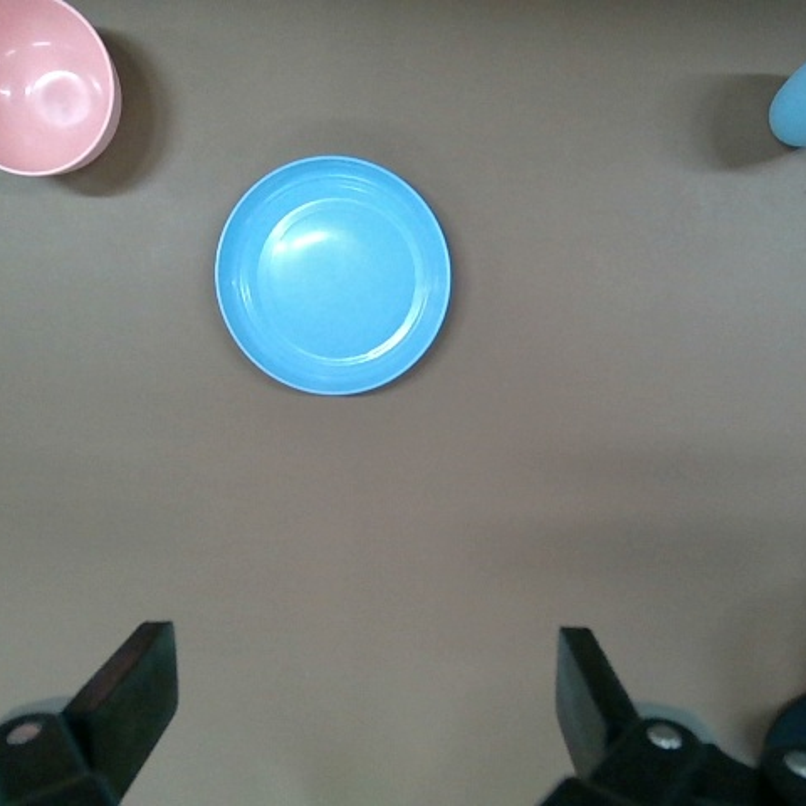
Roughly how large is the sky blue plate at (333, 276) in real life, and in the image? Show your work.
Real span ≈ 20.1 cm
Edge pixels: (333, 157), (333, 395)
Apparent span = 395 − 157 = 238 px
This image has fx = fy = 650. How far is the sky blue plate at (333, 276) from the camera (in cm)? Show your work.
Depth = focal length × real span ÷ apparent span = 650 × 20.1 ÷ 238 = 54.9 cm
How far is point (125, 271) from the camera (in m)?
0.57
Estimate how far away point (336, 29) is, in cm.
54.0
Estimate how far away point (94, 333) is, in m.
0.58
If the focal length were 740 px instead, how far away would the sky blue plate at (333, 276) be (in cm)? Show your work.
Depth = focal length × real span ÷ apparent span = 740 × 20.1 ÷ 238 = 62.5 cm
